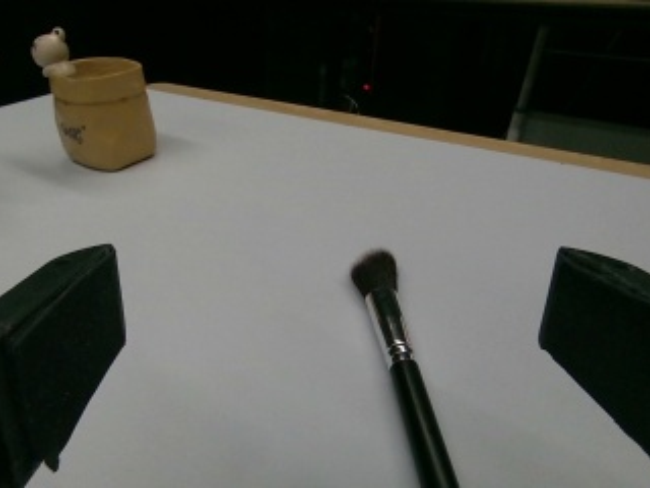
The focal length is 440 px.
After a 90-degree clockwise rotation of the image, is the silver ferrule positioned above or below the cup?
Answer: below
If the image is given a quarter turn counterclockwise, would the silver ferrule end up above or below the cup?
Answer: above
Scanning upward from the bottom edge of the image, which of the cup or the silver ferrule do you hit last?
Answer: the cup
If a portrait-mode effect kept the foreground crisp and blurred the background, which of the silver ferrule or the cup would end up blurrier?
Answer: the cup
